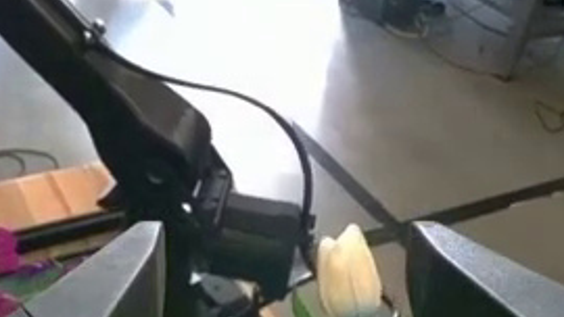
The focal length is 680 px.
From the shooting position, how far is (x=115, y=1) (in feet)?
11.09

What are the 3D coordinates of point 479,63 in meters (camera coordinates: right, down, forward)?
(0.974, -0.474, 3.421)

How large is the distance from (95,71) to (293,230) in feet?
0.57

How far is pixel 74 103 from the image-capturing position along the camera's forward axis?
441 millimetres

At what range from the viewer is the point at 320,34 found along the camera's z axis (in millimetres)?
3434

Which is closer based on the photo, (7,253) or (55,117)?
(7,253)

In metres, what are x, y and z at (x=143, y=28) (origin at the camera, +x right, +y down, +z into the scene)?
(-0.660, -0.618, 3.165)

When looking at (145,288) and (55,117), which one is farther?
(55,117)

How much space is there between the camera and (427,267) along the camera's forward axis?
0.325 ft

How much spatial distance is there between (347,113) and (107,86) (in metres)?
2.42

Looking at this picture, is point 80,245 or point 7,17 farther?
point 80,245

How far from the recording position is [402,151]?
264.5 cm

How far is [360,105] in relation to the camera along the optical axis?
289.0 centimetres

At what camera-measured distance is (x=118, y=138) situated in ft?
1.46

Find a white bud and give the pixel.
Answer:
(351, 274)

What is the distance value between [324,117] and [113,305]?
2.70 metres

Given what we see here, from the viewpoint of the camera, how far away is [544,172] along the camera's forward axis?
2.69 meters

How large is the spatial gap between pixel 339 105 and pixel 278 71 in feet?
1.13
